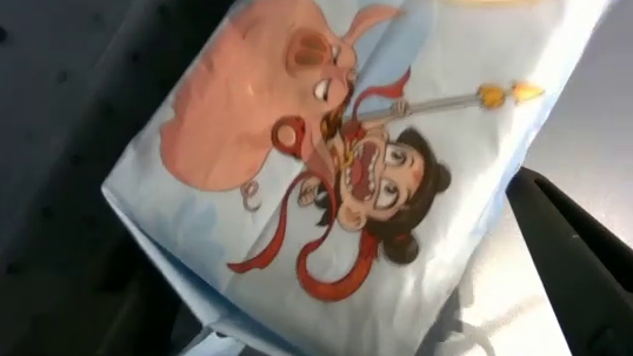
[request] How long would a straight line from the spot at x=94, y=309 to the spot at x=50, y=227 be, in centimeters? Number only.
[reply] 11.2
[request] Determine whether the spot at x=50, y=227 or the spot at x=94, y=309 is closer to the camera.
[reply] spot at x=94, y=309
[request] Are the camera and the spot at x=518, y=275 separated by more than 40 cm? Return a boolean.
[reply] false
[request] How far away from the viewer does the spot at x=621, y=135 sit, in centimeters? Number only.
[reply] 17.1
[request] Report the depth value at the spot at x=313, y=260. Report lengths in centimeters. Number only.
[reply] 8.0
